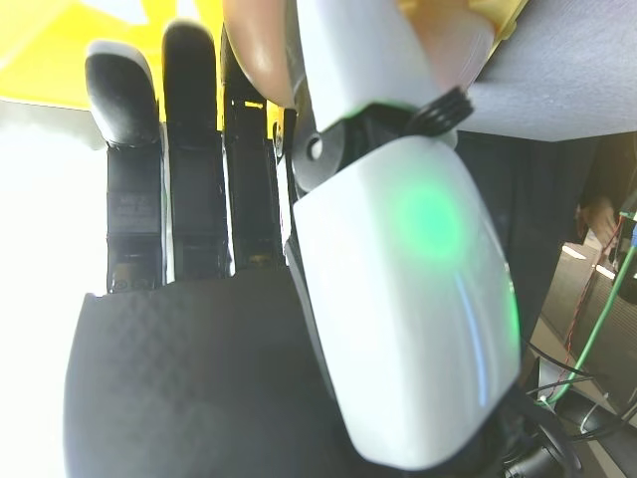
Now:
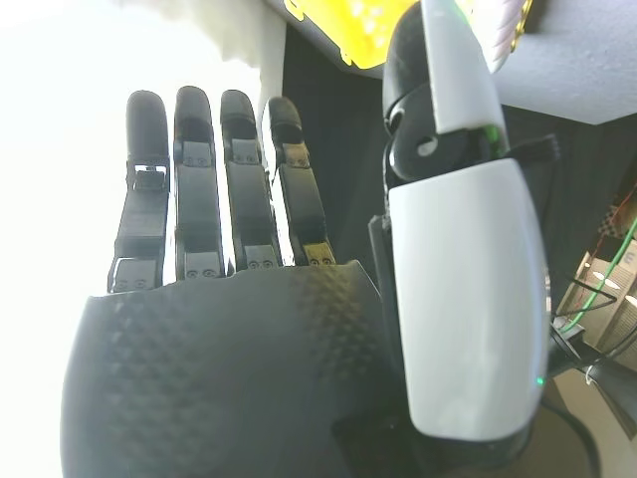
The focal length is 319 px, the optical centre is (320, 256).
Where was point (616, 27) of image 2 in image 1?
[583, 77]
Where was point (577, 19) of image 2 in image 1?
[533, 70]
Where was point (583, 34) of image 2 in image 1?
[540, 82]
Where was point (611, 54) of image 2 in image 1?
[575, 97]
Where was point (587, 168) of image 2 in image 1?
[547, 176]
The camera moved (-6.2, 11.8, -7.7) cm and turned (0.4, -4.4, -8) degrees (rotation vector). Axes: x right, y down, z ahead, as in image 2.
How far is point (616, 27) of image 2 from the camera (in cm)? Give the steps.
In image 1: (583, 77)
Lens distortion: too large to triangulate
Depth ≈ 27.0 cm
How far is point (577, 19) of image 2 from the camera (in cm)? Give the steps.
In image 1: (533, 70)
Lens distortion: too large to triangulate
Depth ≈ 27.7 cm
